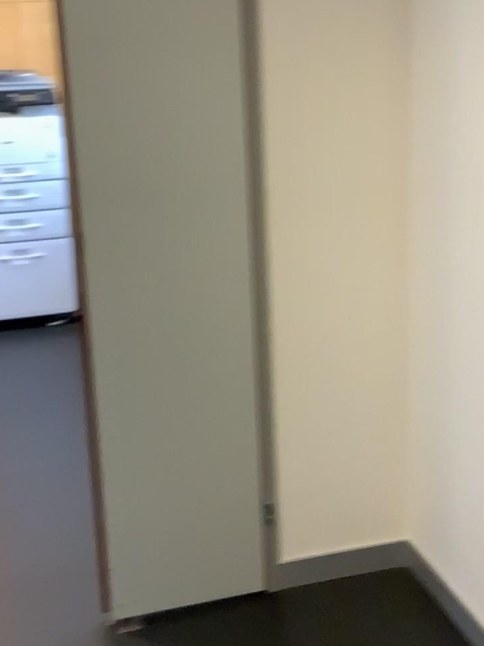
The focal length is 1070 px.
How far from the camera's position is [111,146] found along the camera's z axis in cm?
257

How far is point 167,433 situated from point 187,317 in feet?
1.02

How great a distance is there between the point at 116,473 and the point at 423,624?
883 mm

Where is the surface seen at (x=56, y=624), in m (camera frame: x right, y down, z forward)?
(-0.49, 0.79, 2.91)

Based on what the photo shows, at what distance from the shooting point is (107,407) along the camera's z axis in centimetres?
275

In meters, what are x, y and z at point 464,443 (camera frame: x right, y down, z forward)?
(0.54, 0.29, 2.62)

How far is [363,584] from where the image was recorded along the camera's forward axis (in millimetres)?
2994

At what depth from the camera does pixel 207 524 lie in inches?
115

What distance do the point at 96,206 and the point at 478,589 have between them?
51.9 inches

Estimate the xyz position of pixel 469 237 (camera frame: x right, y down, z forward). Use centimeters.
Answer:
(53, -20, 246)

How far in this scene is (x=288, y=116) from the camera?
8.77 ft

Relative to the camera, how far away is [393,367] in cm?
293

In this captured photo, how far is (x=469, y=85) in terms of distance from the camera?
2364 mm

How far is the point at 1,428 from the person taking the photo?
166 inches

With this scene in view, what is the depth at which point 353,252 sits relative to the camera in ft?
9.25
